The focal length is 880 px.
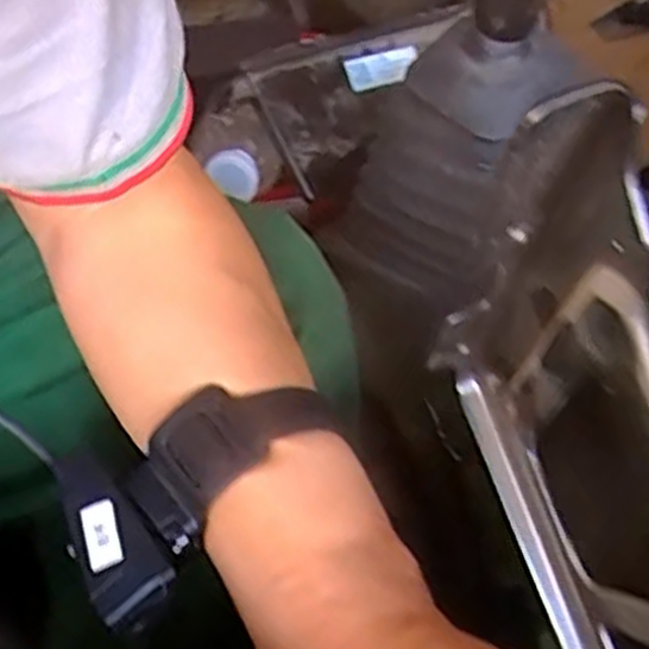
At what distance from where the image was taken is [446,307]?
49.8cm

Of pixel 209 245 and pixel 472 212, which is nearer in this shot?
pixel 209 245

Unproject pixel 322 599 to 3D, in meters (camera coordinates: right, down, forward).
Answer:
(-0.001, 0.091, 0.286)

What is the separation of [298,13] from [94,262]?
0.472 metres

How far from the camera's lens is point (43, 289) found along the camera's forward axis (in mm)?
417

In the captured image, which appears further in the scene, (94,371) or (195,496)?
(94,371)

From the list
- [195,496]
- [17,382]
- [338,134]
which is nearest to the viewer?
[195,496]

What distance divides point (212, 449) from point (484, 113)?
232 mm

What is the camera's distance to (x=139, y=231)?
347mm

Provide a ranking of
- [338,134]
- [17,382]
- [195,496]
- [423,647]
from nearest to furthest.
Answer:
[423,647], [195,496], [17,382], [338,134]

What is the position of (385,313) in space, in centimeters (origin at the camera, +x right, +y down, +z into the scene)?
(3.8, -0.7, 54.0)

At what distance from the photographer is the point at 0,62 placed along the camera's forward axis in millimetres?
273

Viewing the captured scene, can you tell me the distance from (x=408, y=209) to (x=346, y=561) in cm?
25.3

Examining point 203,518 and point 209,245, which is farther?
point 209,245

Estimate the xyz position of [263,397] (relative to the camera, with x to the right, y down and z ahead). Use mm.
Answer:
(-23, 27, 328)

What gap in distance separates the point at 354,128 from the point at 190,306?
277 millimetres

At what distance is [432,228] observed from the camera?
485 millimetres

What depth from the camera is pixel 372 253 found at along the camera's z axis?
52.9 cm

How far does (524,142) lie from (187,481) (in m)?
0.226

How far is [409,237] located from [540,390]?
0.343 m

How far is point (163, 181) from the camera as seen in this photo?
36.0cm

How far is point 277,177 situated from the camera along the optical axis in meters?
0.592

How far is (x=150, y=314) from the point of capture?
12.92 inches
